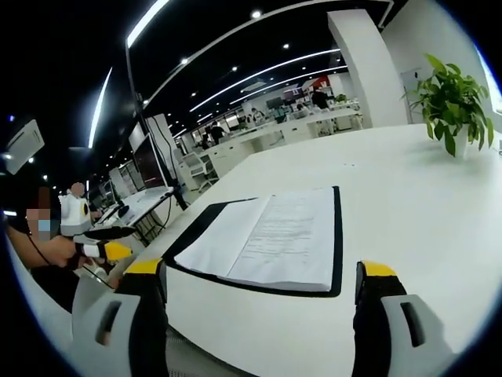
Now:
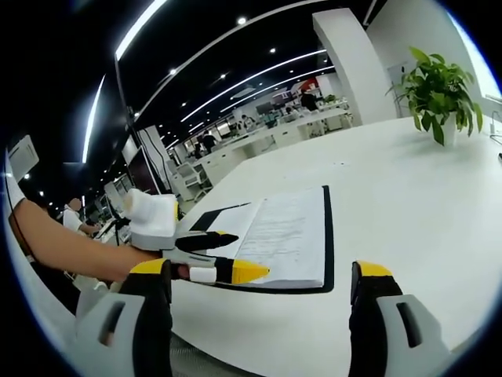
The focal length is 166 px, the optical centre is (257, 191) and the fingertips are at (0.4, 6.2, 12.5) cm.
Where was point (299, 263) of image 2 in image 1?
[306, 265]
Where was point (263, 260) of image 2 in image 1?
[269, 259]
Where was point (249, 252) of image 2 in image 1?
[255, 249]
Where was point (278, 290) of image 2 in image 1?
[284, 291]
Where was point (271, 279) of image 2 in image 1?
[277, 279]
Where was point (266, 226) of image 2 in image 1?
[273, 224]
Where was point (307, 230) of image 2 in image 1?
[316, 231]
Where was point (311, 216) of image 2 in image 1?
[320, 216]
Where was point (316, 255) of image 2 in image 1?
[324, 258]
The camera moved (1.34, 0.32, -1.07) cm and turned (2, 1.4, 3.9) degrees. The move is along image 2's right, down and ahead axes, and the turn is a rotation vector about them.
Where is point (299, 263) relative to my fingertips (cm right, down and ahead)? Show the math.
In image 1: (306, 265)
Lens distortion: small
Without the rotation = (306, 265) rotated by (-2, -1.4, -3.9) degrees = (308, 268)
Disparity in x = 308 - 299 = 9 px, too small to triangulate
Estimated depth ≈ 25.1 cm
Right of the camera ≈ 6.9 cm
Down from the camera ≈ 11.8 cm
From the fingertips = (right, down, depth) - fingertips = (6.9, 11.8, 25.1) - (0.4, 6.2, 12.5) = (6.5, 5.6, 12.6) cm
Would the fingertips close on that exact spot? no
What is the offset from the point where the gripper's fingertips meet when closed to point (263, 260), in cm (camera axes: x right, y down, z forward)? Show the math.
In image 1: (269, 259)
Lens distortion: small
Without the rotation = (269, 259) rotated by (-2, -1.4, -3.9) degrees = (270, 265)
Disparity in x = 270 - 263 = 7 px, too small to triangulate
Estimated depth ≈ 29.4 cm
Right of the camera ≈ 1.1 cm
Down from the camera ≈ 12.9 cm
From the fingertips = (right, down, depth) - fingertips = (1.1, 12.9, 29.4) - (0.4, 6.2, 12.5) = (0.7, 6.7, 16.9) cm
Would the fingertips close on that exact spot? no
